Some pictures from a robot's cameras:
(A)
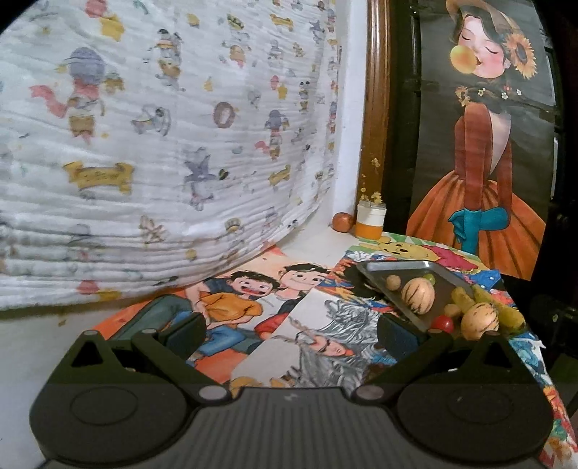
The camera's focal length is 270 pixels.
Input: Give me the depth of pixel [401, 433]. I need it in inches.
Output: The image puts pixel [401, 433] at a depth of 1.7 in.
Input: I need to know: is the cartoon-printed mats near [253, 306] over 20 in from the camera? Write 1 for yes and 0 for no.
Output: 0
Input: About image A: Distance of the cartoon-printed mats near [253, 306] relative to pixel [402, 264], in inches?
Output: The 3D distance between pixel [402, 264] and the cartoon-printed mats near [253, 306] comes to 13.6 in.
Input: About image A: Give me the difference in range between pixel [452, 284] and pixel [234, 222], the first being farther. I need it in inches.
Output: Pixel [452, 284] is more remote from the camera than pixel [234, 222] by 3.5 in.
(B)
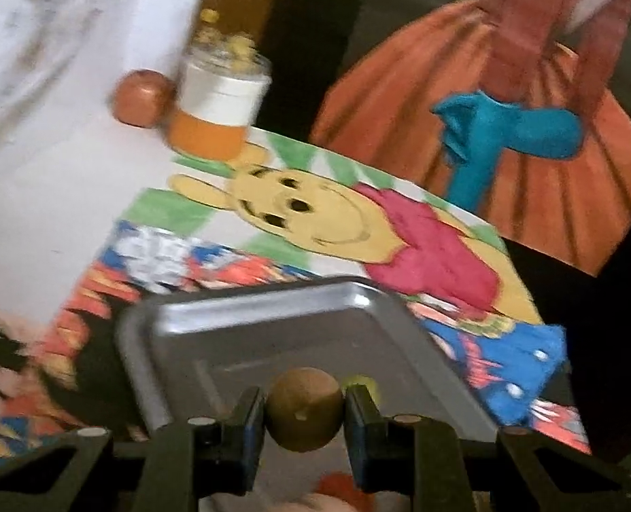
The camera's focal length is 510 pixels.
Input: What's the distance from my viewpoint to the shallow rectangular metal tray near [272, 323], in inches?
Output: Relative to the camera, the shallow rectangular metal tray near [272, 323] sits at a depth of 12.9 in.
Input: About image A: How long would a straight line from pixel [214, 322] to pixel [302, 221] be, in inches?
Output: Taking depth into account, pixel [214, 322] and pixel [302, 221] are 13.4 in apart.
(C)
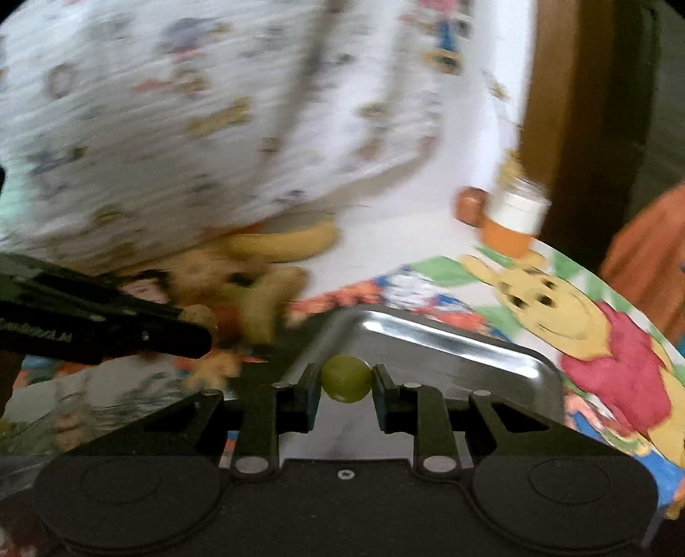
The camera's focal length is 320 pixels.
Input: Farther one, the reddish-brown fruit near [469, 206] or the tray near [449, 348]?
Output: For the reddish-brown fruit near [469, 206] versus the tray near [449, 348], the deeper object is the reddish-brown fruit.
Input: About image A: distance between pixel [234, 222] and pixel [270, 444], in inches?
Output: In the real scene, pixel [234, 222] and pixel [270, 444] are separated by 13.4 in, point to point.
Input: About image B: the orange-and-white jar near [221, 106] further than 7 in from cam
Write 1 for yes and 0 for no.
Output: 1
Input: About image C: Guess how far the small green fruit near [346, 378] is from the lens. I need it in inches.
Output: The z-distance from the camera to the small green fruit near [346, 378] is 5.3 in.
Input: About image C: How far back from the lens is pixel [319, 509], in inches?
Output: From the lens, pixel [319, 509] is about 1.7 in away.
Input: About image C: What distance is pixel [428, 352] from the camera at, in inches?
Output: The distance between the lens and pixel [428, 352] is 10.2 in.
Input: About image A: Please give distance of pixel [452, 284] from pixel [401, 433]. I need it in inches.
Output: In the real scene, pixel [452, 284] and pixel [401, 433] are separated by 20.0 in, point to point.
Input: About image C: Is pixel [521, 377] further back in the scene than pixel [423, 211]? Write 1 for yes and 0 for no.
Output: 0
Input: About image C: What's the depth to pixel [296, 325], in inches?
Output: Relative to the camera, pixel [296, 325] sits at a depth of 10.9 in.
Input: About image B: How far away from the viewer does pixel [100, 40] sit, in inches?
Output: The camera is separated from pixel [100, 40] by 17.5 in.
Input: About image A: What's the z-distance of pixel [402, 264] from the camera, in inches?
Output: From where the picture was taken, pixel [402, 264] is about 20.8 in away.
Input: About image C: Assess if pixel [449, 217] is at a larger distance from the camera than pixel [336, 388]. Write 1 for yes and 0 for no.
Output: 1
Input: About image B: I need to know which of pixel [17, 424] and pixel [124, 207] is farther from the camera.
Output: Between pixel [124, 207] and pixel [17, 424], the one that lies farther from the camera is pixel [124, 207].
